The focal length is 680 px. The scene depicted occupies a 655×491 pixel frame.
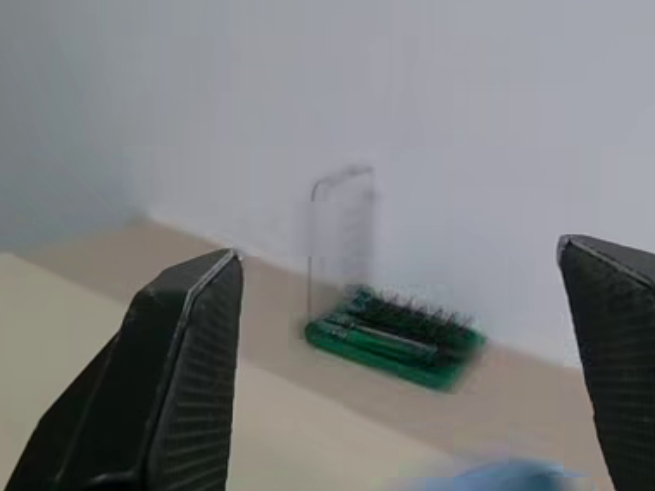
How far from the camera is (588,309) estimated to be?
0.301 feet

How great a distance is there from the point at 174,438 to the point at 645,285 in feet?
0.175

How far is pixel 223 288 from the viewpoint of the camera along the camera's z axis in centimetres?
8.8

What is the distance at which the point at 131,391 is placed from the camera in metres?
0.065

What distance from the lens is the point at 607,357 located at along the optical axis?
0.279 ft

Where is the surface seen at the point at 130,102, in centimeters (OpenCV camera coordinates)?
(-24.4, -17.8, 84.1)

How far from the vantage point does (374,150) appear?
2.265 ft

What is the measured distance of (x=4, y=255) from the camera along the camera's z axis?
81.2cm

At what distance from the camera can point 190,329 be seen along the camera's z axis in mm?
73

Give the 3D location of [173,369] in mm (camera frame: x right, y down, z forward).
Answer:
(-15, 12, 68)

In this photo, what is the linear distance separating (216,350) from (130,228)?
2.790ft

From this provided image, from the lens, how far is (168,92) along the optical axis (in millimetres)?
809

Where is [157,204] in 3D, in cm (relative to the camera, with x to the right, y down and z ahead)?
(-21.4, -5.3, 86.1)

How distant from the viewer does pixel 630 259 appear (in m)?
0.084
